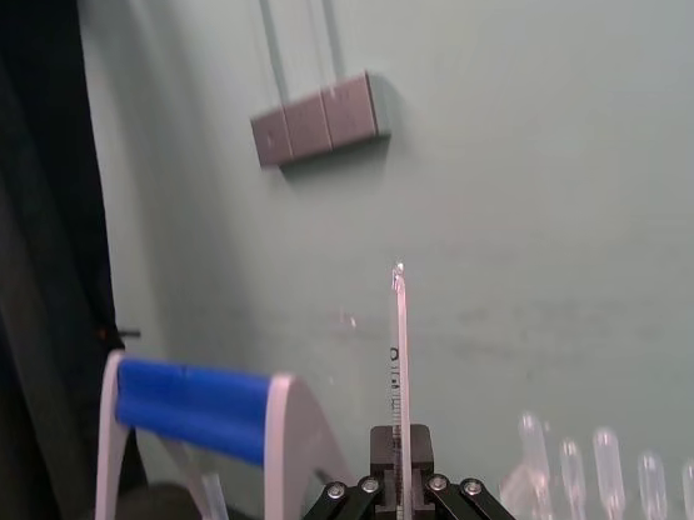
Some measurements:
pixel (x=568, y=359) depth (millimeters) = 615
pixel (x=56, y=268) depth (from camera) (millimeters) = 894
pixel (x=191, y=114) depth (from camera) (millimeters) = 1032
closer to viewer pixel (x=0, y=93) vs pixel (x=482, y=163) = pixel (x=482, y=163)
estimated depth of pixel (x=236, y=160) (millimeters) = 969
